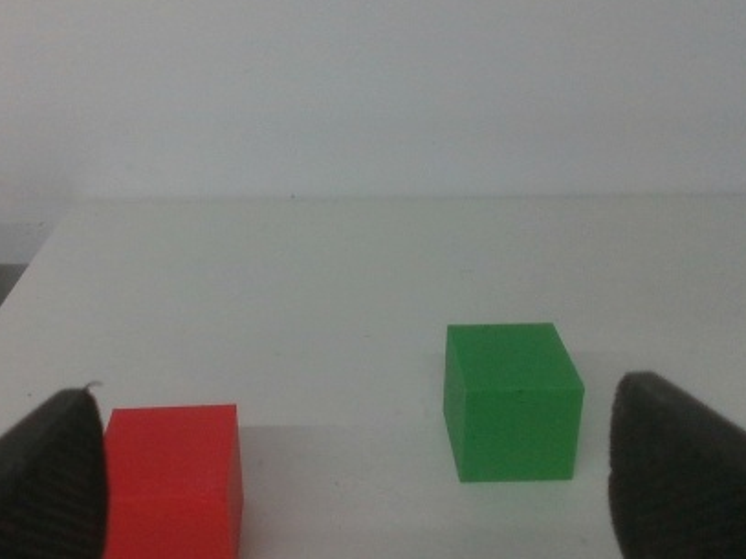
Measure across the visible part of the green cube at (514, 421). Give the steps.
True size ≈ 7.0 cm
Edges: (514, 325), (514, 479)
Apparent size = 479 − 325 = 154 px
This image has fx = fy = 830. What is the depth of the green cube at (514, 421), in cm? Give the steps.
Depth = focal length × true size ÷ apparent size = 830 × 7.0 ÷ 154 = 37.7 cm
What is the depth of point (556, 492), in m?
0.371
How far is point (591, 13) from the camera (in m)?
0.599
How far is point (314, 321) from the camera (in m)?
0.497
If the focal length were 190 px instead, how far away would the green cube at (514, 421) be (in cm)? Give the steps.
Depth = focal length × true size ÷ apparent size = 190 × 7.0 ÷ 154 = 8.6 cm
